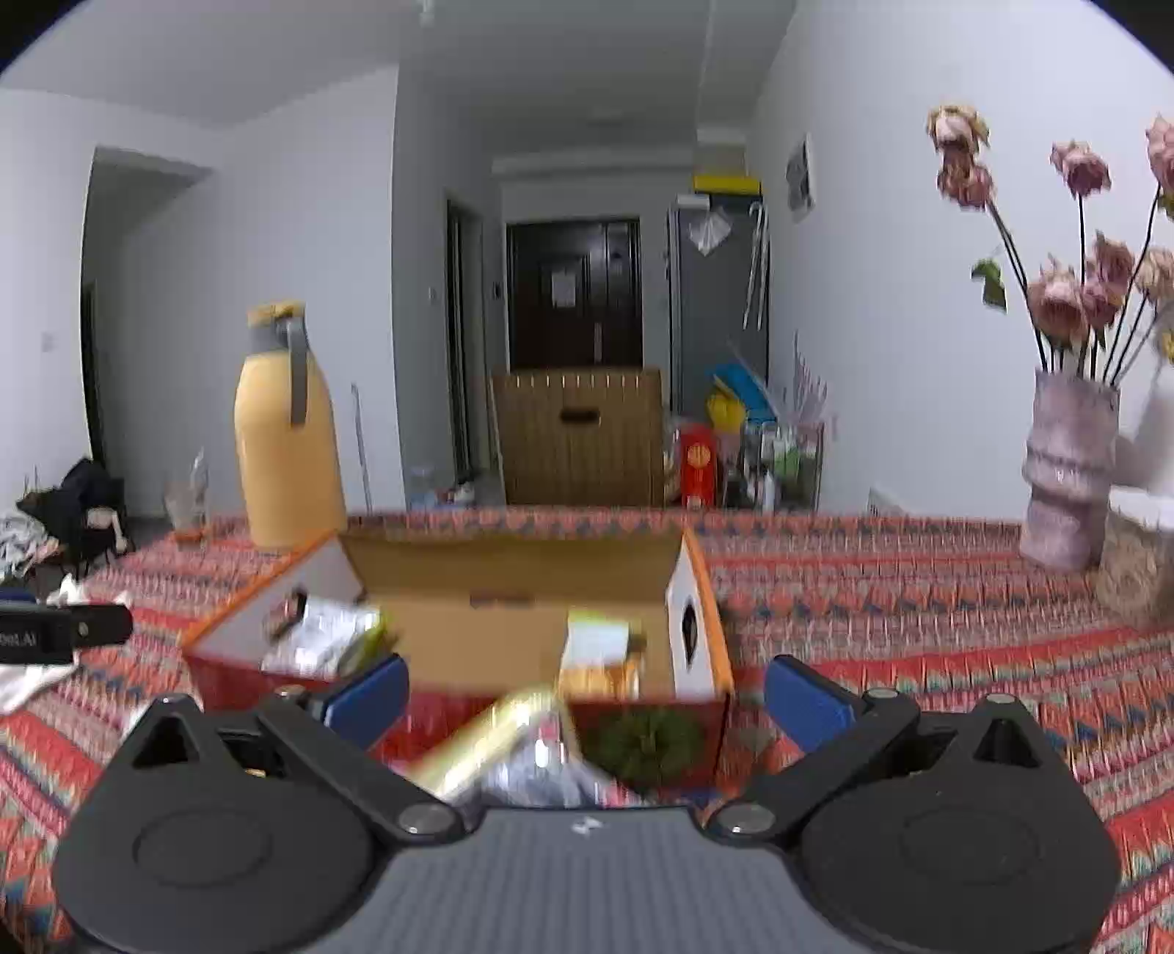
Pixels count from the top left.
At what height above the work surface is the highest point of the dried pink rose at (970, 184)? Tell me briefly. It reaches 17.9 in.
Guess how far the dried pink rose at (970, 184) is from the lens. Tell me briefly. Looks like 15.2 in.
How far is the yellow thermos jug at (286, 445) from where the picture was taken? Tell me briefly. It's 23.1 in away.
